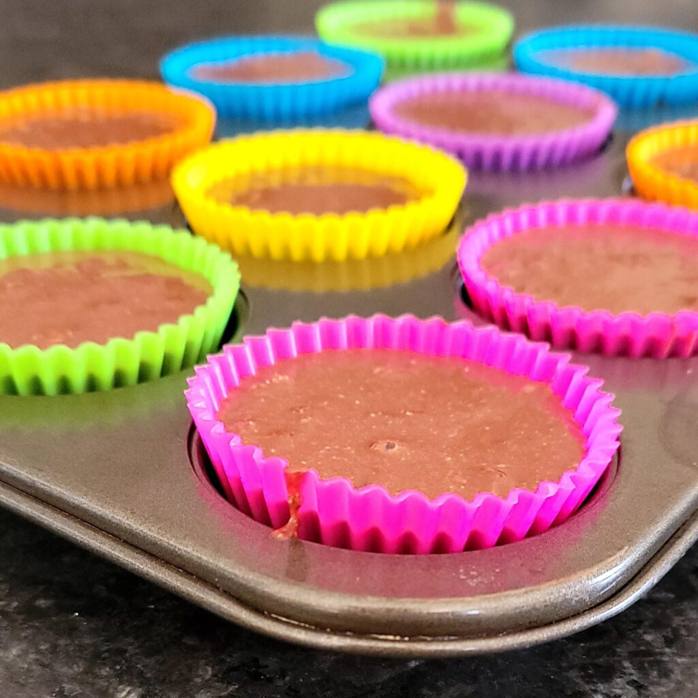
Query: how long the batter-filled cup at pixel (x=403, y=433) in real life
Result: About 2.9 in.
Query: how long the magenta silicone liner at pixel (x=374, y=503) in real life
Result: About 2.7 in.
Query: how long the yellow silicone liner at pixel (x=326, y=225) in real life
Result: About 2.6 in.
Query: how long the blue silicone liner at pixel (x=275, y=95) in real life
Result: About 2.5 in.
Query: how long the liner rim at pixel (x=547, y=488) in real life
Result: About 2.9 in.
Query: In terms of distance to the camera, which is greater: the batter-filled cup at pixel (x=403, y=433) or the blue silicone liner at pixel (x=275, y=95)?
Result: The blue silicone liner is farther.
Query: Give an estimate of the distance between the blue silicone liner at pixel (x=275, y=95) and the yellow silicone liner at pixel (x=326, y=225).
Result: ~4.2 in
